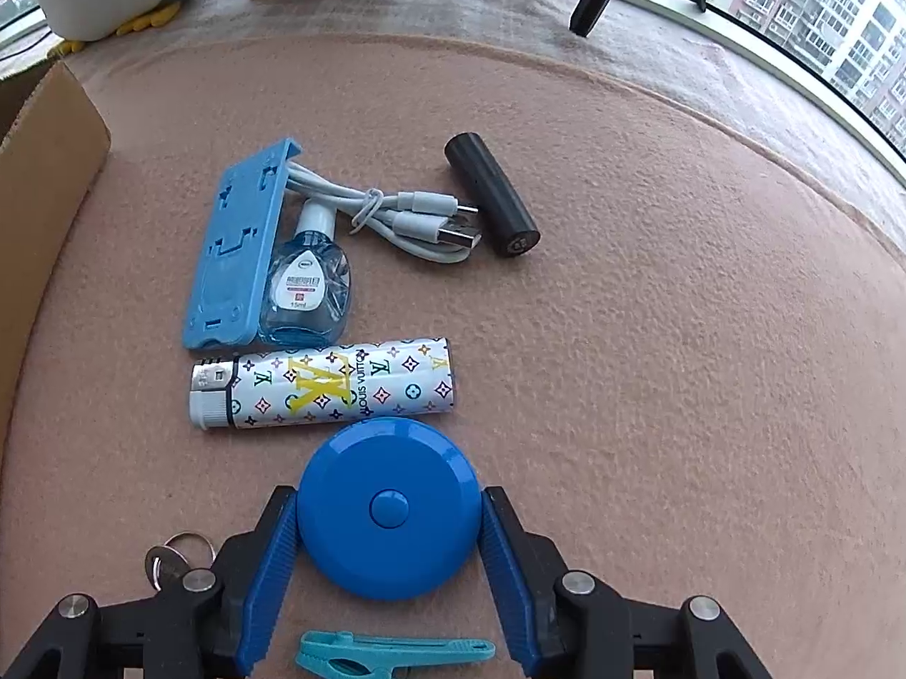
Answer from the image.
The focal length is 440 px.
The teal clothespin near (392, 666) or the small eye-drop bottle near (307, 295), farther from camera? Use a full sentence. Of the teal clothespin near (392, 666) and the small eye-drop bottle near (307, 295), the one farther from the camera is the small eye-drop bottle.
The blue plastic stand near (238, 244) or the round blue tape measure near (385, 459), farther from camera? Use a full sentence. Of the blue plastic stand near (238, 244) and the round blue tape measure near (385, 459), the one farther from the camera is the blue plastic stand.
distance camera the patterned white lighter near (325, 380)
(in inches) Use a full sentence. The patterned white lighter near (325, 380) is at a depth of 5.0 inches.
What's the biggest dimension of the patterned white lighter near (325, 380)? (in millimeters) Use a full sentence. The estimated length of the patterned white lighter near (325, 380) is 81 millimeters.
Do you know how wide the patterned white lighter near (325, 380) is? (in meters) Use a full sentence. The patterned white lighter near (325, 380) is roughly 0.022 meters across.
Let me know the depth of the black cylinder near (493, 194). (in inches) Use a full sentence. Seen from the camera, the black cylinder near (493, 194) lies at a depth of 5.6 inches.
